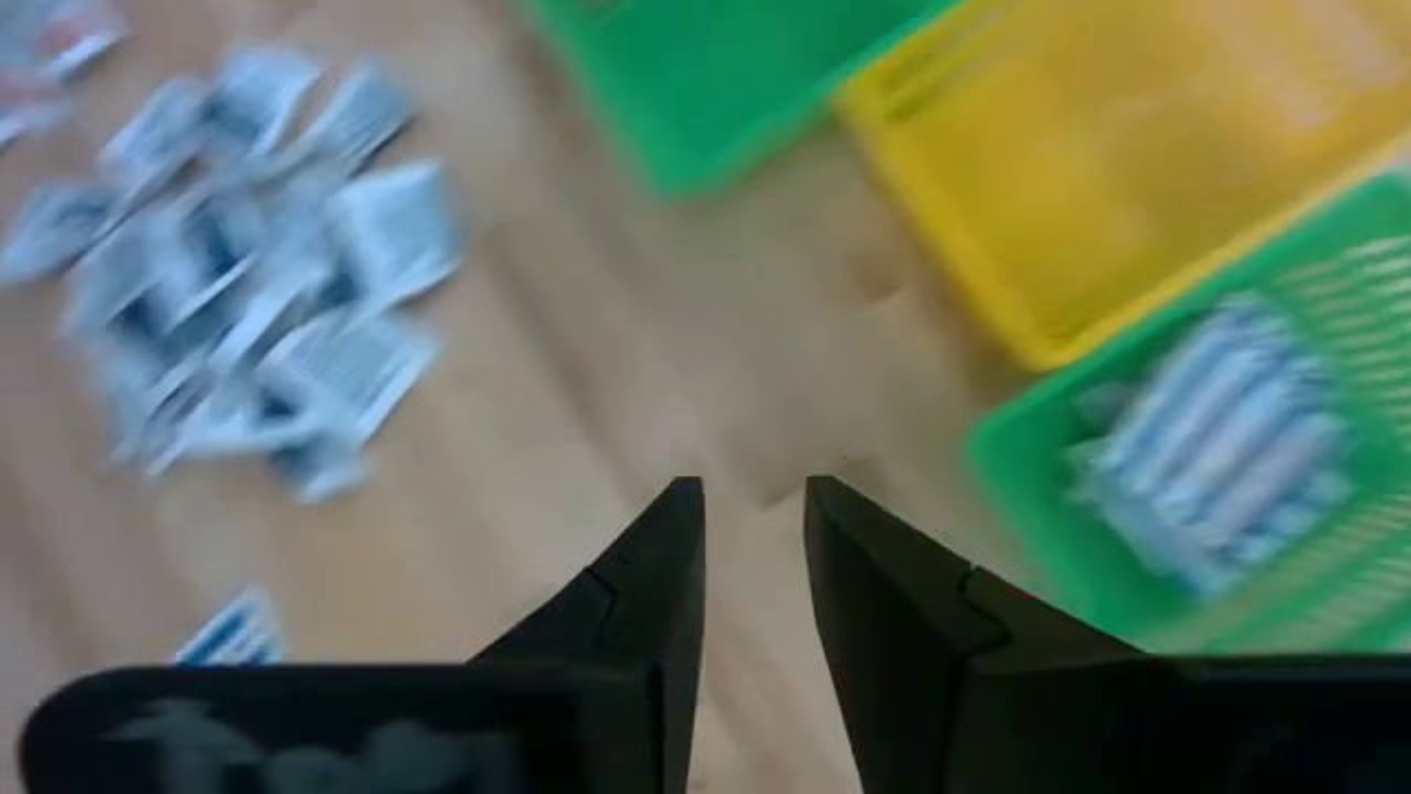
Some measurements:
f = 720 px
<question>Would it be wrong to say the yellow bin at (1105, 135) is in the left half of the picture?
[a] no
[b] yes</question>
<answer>b</answer>
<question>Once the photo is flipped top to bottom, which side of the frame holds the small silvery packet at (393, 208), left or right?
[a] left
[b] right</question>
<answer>a</answer>
